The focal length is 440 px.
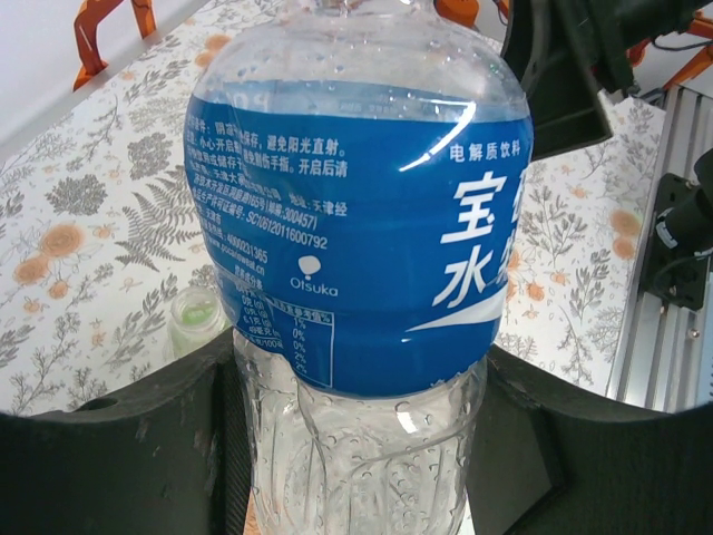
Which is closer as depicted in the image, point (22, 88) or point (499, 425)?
point (499, 425)

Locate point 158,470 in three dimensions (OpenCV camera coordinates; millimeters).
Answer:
(-31, 32, 69)

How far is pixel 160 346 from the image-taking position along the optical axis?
1.377ft

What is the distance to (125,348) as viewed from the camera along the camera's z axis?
41.4cm

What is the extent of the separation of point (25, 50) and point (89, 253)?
0.267 metres

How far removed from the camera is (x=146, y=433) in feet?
0.212

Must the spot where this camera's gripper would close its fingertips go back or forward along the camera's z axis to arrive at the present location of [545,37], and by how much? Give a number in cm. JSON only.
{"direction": "forward", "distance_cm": 9.2}

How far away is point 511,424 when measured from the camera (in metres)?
0.077

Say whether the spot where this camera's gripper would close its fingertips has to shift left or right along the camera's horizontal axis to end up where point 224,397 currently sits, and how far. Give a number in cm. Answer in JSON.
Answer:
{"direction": "left", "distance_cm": 3.1}

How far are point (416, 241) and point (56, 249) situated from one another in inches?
19.92

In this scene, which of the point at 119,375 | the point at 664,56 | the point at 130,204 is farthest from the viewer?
the point at 664,56

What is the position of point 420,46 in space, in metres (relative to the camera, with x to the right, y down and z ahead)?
(0.010, -0.032, 0.063)

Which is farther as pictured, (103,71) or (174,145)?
(103,71)

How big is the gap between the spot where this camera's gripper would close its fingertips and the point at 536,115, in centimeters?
21.2

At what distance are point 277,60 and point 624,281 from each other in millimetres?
556

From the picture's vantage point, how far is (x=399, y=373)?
72 millimetres

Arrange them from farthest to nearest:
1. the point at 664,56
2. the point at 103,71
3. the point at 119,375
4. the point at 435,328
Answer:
the point at 664,56, the point at 103,71, the point at 119,375, the point at 435,328

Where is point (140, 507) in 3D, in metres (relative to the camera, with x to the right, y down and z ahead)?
(-0.033, 0.037, 0.067)

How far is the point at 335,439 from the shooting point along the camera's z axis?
0.084m

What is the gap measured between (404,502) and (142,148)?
0.545m

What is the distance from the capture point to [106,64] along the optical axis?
0.605 meters

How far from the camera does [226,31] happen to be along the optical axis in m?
0.642

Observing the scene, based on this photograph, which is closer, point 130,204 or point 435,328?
point 435,328

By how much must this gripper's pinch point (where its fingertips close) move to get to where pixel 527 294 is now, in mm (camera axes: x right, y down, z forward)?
(195, 11, 338)

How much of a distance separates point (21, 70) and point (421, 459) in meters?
0.648

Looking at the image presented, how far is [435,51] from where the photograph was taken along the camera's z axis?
6.3cm

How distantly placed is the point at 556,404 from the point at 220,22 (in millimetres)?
736
